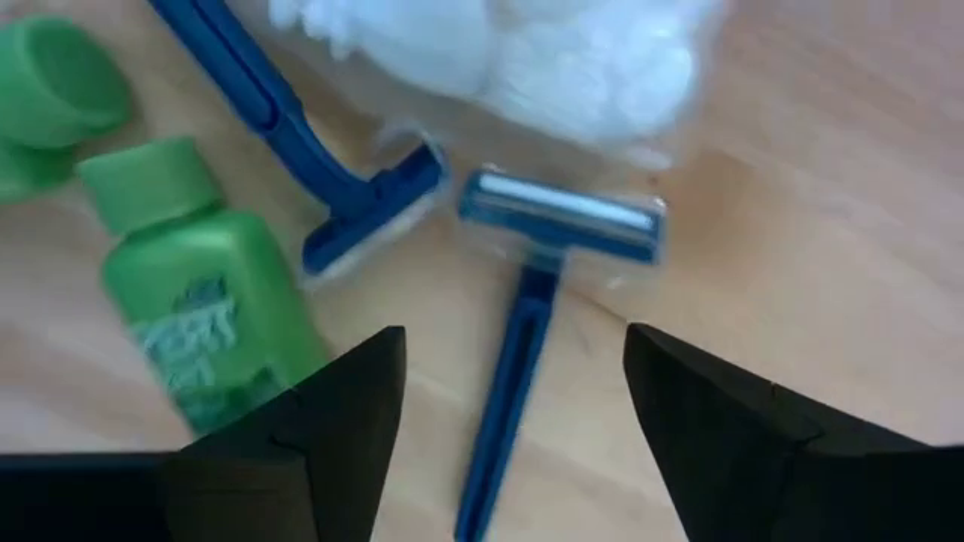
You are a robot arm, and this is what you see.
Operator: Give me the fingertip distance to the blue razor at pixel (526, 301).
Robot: Approx. 1.5cm
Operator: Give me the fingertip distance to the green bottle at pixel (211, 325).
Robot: Approx. 6.7cm
